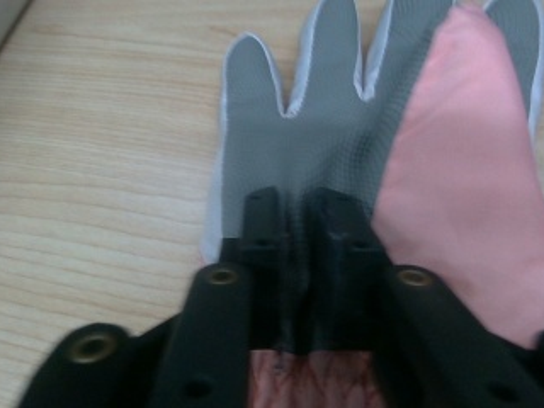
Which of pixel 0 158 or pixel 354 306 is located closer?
pixel 354 306

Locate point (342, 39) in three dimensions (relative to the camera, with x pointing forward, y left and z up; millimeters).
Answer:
(141, -27, 62)

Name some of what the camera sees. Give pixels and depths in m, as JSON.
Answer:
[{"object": "grey-palmed pink winter glove", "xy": [374, 160], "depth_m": 0.111}]

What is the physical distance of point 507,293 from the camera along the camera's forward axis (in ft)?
0.313

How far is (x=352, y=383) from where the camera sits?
0.088 meters

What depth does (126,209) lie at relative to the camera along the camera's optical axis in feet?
0.509

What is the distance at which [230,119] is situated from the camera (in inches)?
5.27

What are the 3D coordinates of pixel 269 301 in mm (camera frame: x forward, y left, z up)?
(76, 1, -20)

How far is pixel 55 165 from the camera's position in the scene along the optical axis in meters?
0.171

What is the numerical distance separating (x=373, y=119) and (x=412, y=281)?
65 millimetres

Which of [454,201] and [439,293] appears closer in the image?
[439,293]

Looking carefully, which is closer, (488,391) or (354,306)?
(488,391)

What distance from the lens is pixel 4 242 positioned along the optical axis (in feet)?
0.517

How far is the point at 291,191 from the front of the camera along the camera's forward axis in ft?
0.379

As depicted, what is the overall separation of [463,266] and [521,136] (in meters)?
0.038

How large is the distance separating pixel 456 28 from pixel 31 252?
180 mm

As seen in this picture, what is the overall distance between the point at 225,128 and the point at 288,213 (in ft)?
0.141

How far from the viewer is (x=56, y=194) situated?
16.4 cm
